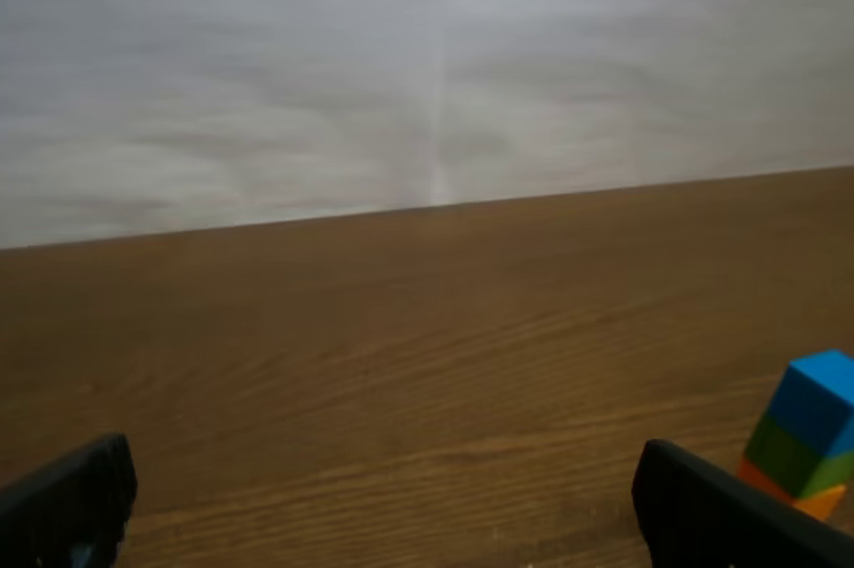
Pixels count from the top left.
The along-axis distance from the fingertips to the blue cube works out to 10 centimetres.
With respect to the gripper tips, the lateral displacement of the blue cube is 18 centimetres to the right.
